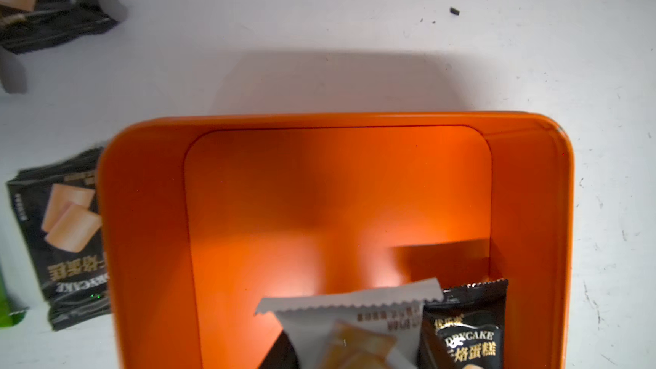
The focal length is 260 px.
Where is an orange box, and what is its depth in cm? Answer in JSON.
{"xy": [247, 208], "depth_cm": 15.1}
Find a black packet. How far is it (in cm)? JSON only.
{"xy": [71, 273], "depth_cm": 13.2}
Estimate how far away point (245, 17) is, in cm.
14.1
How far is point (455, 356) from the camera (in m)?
0.14
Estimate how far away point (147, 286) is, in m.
0.11
